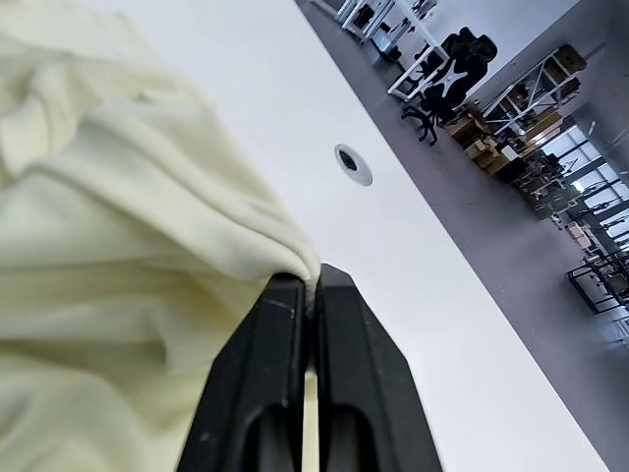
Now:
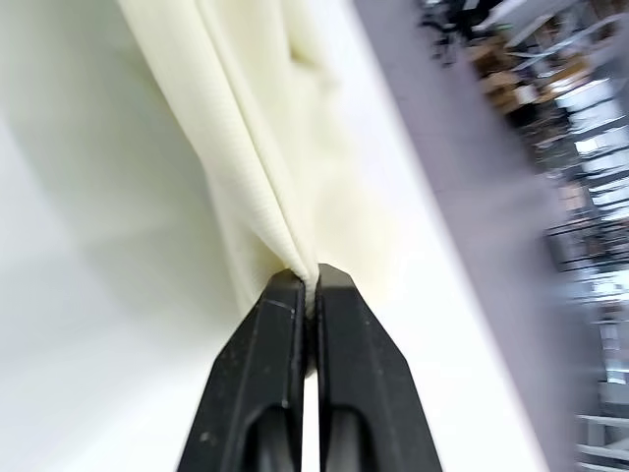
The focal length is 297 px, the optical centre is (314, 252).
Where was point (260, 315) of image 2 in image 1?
on the gripper
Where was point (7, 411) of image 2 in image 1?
out of view
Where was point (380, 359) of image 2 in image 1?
on the gripper
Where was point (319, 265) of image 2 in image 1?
on the gripper
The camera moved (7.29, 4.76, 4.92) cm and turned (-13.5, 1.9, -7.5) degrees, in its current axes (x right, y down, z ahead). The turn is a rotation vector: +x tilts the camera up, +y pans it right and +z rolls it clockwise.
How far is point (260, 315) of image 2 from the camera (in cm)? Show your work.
Same point in image 1: it moves with the camera, so can't triangulate
Depth by eye ≈ 6.6 cm
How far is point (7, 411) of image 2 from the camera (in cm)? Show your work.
Same point in image 1: out of view, so can't triangulate
Depth by eye ≈ 9.7 cm
